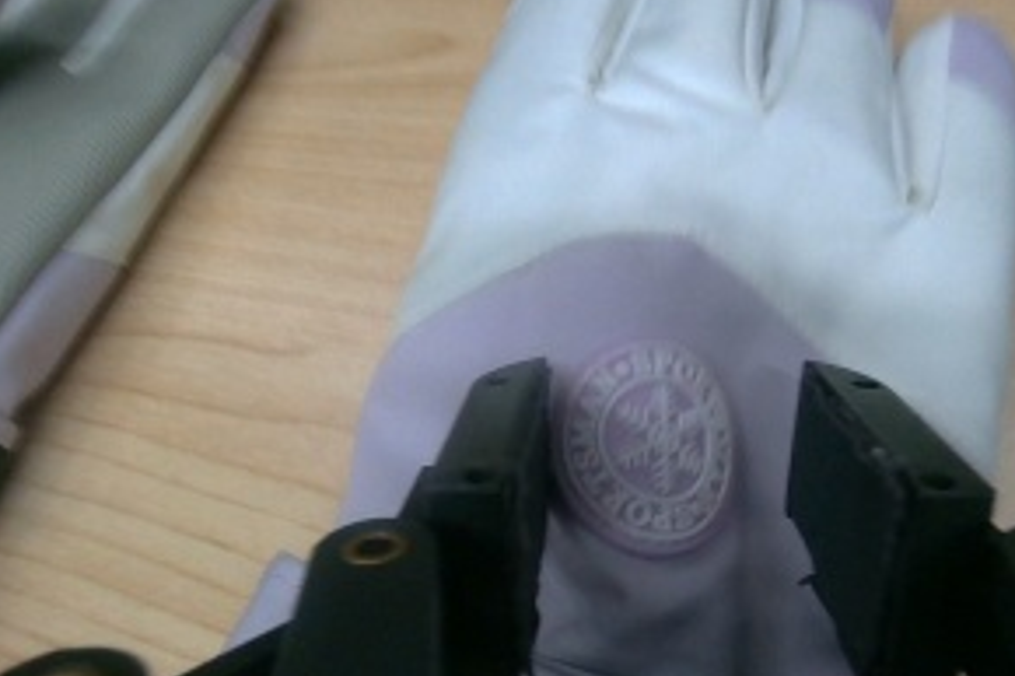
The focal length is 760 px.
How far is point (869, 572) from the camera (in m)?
0.08
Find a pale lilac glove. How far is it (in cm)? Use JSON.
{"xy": [733, 183], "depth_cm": 13.7}
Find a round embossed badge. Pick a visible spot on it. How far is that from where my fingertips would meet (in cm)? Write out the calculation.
Where the fingertips would meet: pixel (657, 436), depth ≈ 11.2 cm
Round embossed badge: pixel (656, 443), depth ≈ 10.3 cm
Ahead = object depth - fingertip depth = 10.3 - 11.2 = -0.9 cm
Right of the fingertips ≈ -0.1 cm
Down from the fingertips ≈ 0.0 cm
Straight-line distance = sqrt(ahead^2 + right^2 + down^2) = sqrt((-0.9)^2 + (-0.1)^2 + 0.0^2) = 0.9 cm
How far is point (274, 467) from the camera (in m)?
0.15
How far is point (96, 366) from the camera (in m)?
0.17
